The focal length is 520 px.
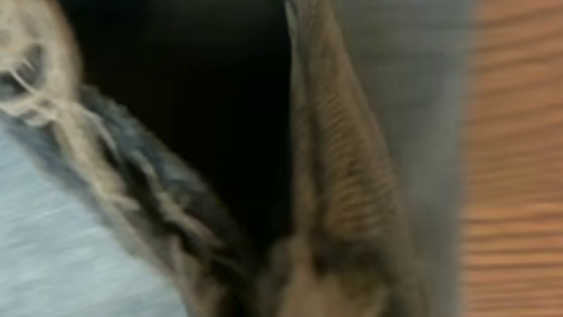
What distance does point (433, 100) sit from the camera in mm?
235

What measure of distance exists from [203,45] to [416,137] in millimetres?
103

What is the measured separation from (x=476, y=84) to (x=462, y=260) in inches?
3.45

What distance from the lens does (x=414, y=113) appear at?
0.235 m

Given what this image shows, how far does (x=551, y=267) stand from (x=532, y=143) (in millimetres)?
67

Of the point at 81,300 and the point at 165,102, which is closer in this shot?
the point at 165,102

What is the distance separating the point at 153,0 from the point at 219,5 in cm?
2.9

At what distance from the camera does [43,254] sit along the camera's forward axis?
26.1 centimetres

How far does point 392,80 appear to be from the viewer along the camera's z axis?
0.229 meters

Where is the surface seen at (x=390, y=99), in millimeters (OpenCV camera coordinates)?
(47, -26, 231)

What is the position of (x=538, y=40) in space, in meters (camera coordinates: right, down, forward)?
(0.109, -0.050, 0.231)

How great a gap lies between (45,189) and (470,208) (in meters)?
0.210

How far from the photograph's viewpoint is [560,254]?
262 mm

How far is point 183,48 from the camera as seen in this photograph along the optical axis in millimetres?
224

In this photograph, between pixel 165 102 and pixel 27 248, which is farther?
pixel 27 248

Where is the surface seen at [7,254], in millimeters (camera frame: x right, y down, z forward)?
(-147, 51, 261)

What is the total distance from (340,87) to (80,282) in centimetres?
17.0

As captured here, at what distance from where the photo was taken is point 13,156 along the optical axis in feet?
0.808

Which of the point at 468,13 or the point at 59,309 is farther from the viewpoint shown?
the point at 59,309

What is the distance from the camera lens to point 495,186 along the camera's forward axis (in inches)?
9.90

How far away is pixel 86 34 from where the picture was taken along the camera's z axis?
222 millimetres
